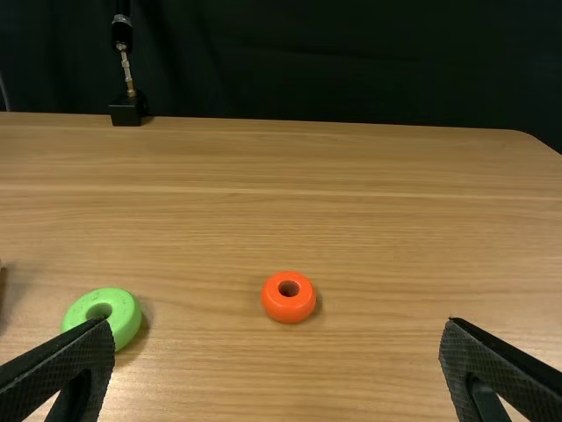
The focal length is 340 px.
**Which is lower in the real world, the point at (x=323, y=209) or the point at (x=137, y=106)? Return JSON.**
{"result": "point at (x=323, y=209)"}

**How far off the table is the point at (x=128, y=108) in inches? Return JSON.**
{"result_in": 1.1}

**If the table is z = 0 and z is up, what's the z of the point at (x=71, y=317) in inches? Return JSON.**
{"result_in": 0.8}

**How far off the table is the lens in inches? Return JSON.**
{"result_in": 9.0}

